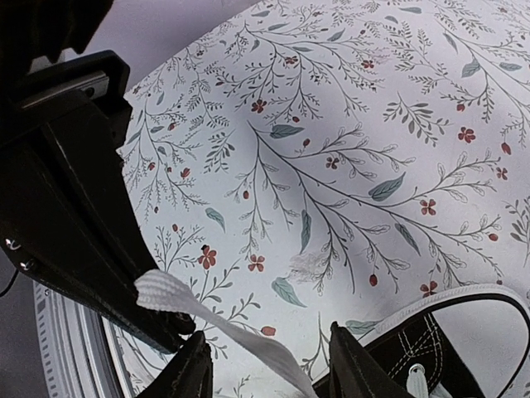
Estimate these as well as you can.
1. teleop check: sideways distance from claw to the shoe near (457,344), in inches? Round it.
I'd say 4 inches right.
